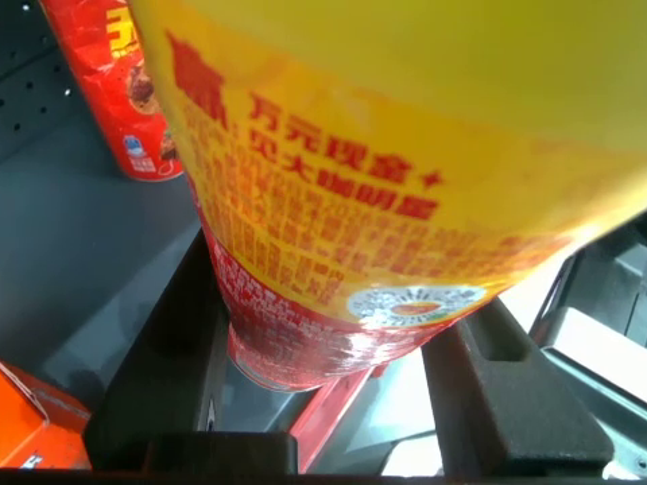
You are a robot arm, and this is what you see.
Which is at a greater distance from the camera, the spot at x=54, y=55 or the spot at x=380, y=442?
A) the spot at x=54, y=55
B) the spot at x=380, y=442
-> A
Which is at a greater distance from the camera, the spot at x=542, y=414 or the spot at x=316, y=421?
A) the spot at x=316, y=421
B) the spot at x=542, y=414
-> A
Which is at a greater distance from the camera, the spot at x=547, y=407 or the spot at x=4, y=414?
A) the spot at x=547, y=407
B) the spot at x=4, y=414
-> B
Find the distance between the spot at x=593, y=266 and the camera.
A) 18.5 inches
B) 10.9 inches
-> A
